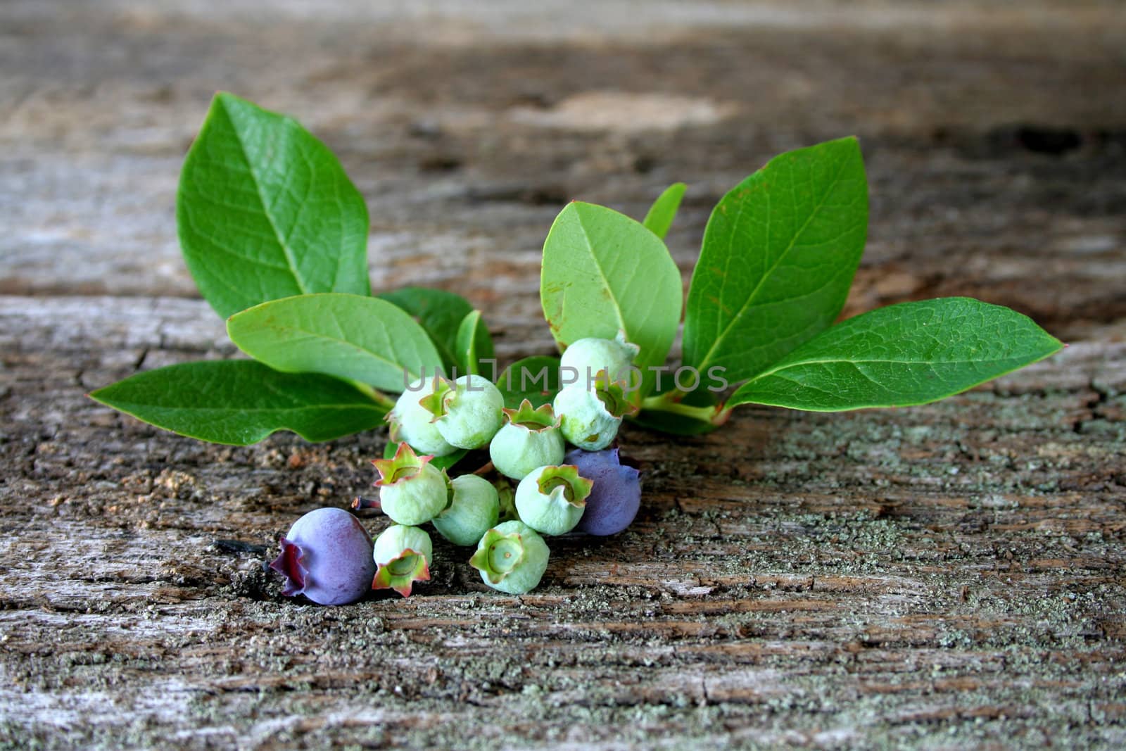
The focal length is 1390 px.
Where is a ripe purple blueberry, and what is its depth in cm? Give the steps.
Position in the image: (326, 557)
Edges: (281, 550), (374, 566)
Size in the image = √((374 - 281)² + (566 - 550)²) = 94 px
Real size ≈ 1.3 cm
Depth = focal length · real size / size in the image = 1390 · 1.3 / 94 = 19.2 cm
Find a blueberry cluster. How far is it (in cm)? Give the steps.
Position in the image: (471, 497)
Edges: (285, 588), (630, 409)
Size in the image = √((630 - 285)² + (588 - 409)²) = 389 px
Real size ≈ 5.5 cm
Depth = focal length · real size / size in the image = 1390 · 5.5 / 389 = 19.7 cm
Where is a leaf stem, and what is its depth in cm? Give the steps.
Position in the image: (686, 409)
Edges: (642, 400), (726, 417)
Size in the image = √((726 - 642)² + (417 - 400)²) = 86 px
Real size ≈ 1.4 cm
Depth = focal length · real size / size in the image = 1390 · 1.4 / 86 = 22.6 cm
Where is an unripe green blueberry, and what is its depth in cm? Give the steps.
Position in the image: (511, 557)
Edges: (470, 559), (546, 557)
Size in the image = √((546 - 470)² + (559 - 557)²) = 76 px
Real size ≈ 1.1 cm
Depth = focal length · real size / size in the image = 1390 · 1.1 / 76 = 20.1 cm
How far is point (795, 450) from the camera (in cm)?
23.3
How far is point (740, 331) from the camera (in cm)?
22.5
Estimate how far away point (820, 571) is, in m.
0.206
